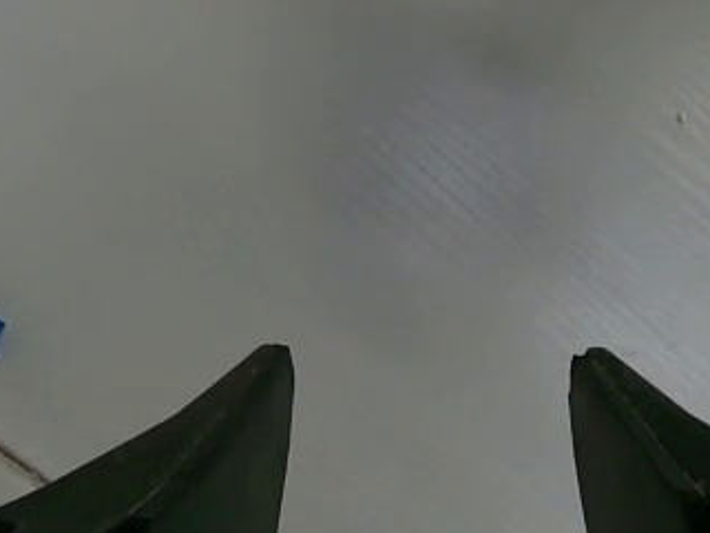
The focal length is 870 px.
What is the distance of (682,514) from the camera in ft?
0.266

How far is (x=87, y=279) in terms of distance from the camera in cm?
27.4

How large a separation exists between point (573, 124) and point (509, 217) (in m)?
0.030

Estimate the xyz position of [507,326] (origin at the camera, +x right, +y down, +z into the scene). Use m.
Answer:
(0.042, 0.016, 0.238)

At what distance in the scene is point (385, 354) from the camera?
0.254 meters

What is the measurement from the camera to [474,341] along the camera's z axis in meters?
0.243

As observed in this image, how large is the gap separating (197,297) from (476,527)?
11.1 cm

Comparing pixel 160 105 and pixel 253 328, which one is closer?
pixel 160 105

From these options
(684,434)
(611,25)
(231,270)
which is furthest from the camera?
(231,270)

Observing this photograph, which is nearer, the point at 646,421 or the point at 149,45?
the point at 646,421

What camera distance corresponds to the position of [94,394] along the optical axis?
0.295 metres

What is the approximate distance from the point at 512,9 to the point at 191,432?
136 mm

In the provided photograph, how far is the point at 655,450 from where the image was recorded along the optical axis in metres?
0.095

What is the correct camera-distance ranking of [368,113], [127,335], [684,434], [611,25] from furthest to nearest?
[127,335] → [368,113] → [611,25] → [684,434]

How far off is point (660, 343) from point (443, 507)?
3.51 inches

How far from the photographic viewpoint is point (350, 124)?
0.742ft

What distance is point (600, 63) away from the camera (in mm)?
200

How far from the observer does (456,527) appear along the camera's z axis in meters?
0.274

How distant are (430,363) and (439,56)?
8.8 cm

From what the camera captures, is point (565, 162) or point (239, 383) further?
point (565, 162)

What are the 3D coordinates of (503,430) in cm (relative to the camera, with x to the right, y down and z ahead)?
(4.4, 4.8, 25.3)

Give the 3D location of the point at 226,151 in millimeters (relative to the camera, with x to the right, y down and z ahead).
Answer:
(-34, -31, 241)

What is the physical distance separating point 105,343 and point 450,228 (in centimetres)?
12.1
